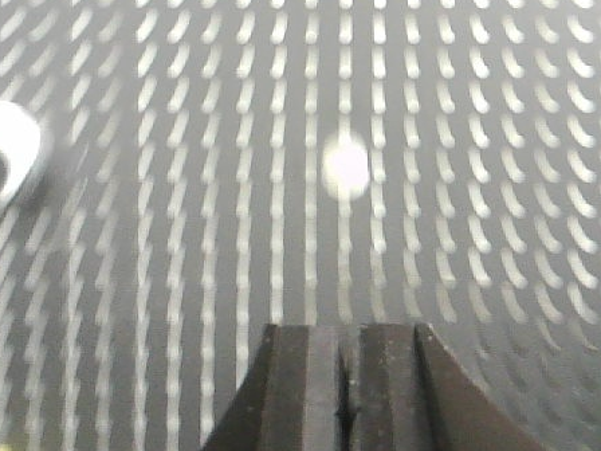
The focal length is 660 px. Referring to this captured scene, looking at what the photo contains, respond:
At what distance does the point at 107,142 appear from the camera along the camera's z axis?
1.057ft

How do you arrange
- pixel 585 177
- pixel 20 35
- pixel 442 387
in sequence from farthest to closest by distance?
pixel 20 35 > pixel 585 177 > pixel 442 387

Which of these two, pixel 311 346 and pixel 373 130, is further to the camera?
pixel 373 130

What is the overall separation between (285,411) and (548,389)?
0.249 meters

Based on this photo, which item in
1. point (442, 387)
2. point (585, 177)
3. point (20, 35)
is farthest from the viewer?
point (20, 35)

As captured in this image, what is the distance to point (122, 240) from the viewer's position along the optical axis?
320 millimetres

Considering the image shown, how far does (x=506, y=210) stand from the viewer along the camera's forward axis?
0.304m

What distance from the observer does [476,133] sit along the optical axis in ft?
1.016

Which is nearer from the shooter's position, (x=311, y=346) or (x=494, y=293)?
(x=311, y=346)

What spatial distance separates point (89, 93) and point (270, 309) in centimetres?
13.4

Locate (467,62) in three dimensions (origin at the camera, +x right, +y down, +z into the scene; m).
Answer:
(0.080, -0.078, 0.315)

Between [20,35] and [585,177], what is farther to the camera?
[20,35]

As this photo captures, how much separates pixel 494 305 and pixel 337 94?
0.404 ft

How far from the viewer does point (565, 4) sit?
31.5 cm

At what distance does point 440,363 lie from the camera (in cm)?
9.8

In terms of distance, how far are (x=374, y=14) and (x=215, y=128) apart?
96 millimetres

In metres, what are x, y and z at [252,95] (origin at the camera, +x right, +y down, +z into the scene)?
(-0.023, -0.062, 0.321)

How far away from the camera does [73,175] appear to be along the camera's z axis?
32.2cm

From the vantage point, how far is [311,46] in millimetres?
322

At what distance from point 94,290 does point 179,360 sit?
5.1 cm

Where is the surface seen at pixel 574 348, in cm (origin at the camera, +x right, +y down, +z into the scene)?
(12.6, 5.6, 30.3)

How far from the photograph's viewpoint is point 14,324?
325 mm

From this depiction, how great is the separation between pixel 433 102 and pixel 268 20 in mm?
90
